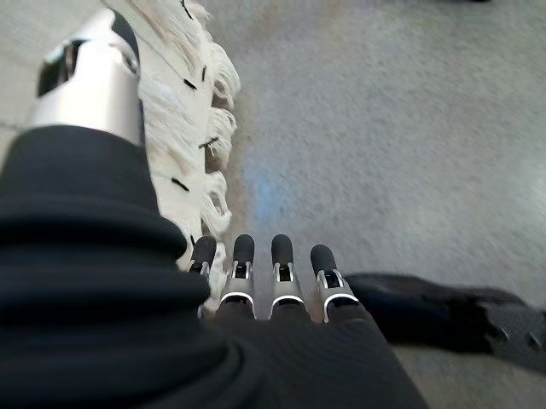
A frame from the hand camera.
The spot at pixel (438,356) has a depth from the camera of 25.0 centimetres.
